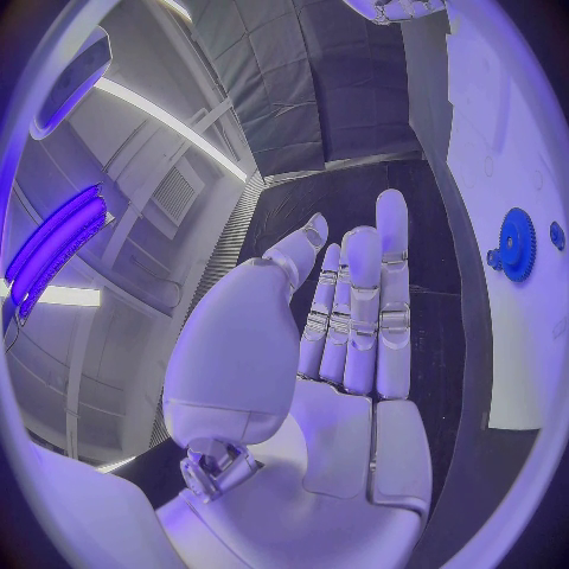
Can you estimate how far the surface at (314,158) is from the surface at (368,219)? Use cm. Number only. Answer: 53.0
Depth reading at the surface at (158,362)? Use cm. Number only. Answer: 130.3
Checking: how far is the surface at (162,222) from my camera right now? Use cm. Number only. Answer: 145.6
